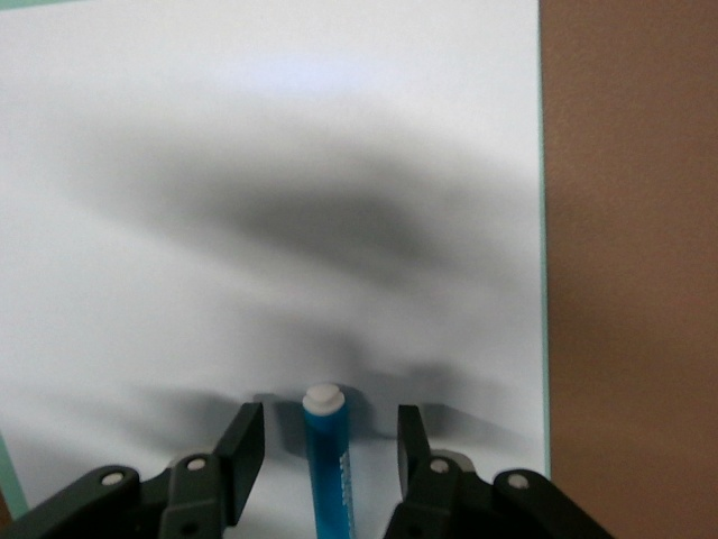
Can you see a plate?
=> No.
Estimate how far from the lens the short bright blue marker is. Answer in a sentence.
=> Relative to the camera, the short bright blue marker sits at a depth of 159 millimeters.
